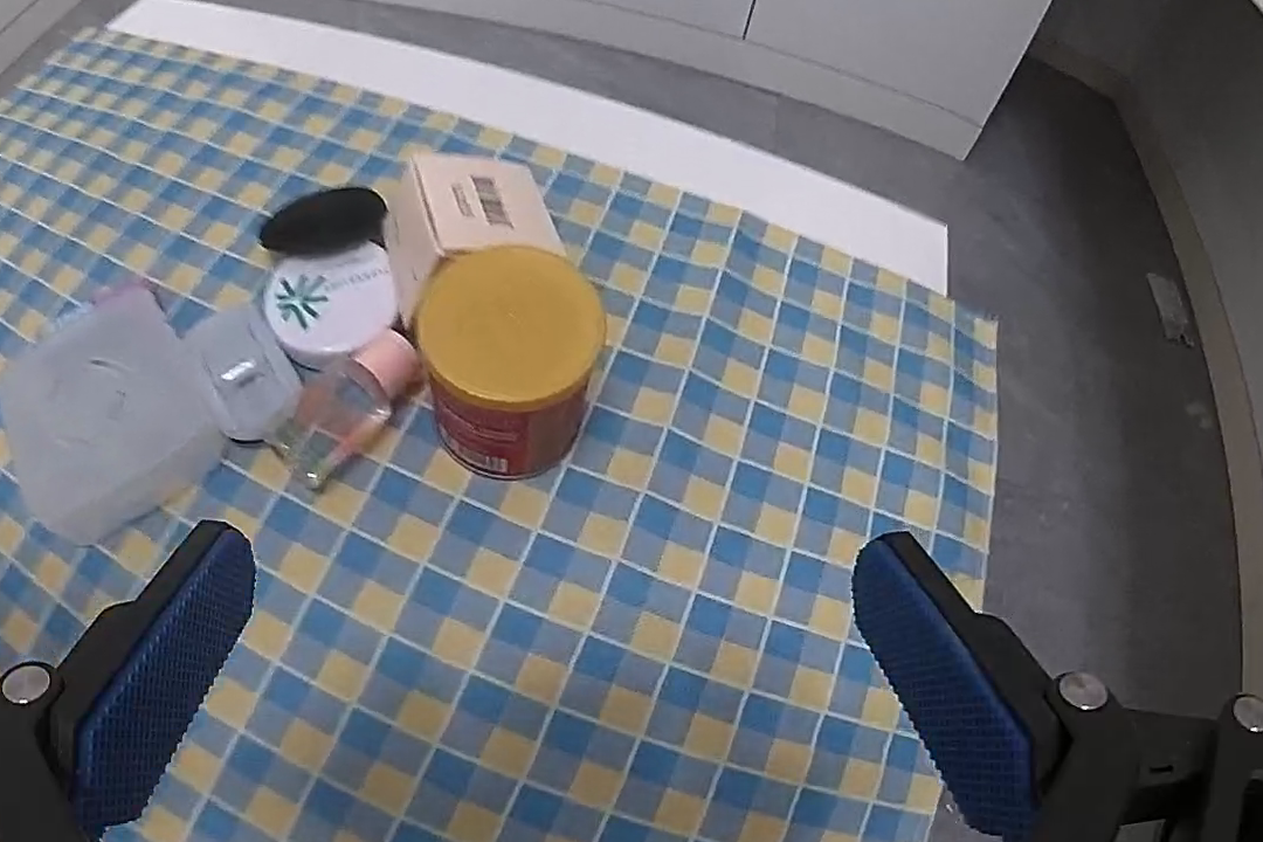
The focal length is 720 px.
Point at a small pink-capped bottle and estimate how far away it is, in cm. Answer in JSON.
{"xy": [352, 414], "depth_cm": 24.8}
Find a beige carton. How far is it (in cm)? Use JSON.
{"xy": [469, 215], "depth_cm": 24.7}
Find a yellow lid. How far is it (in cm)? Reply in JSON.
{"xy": [510, 361], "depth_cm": 20.7}
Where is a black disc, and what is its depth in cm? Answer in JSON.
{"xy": [323, 221], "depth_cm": 28.8}
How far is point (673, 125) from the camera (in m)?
0.36
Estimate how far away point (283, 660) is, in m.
0.21
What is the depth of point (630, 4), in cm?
107.6
